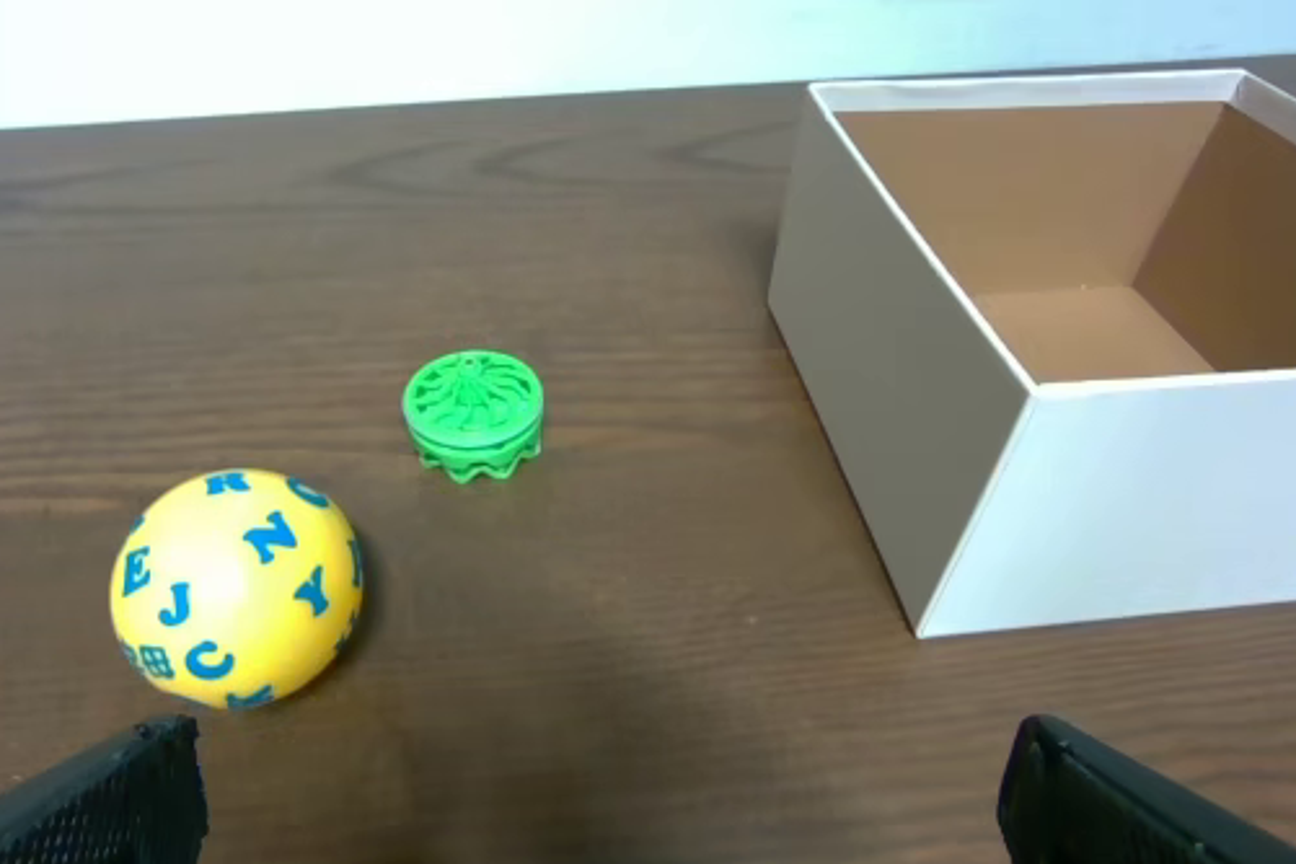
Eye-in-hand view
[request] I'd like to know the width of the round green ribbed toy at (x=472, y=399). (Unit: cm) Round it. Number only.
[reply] 5
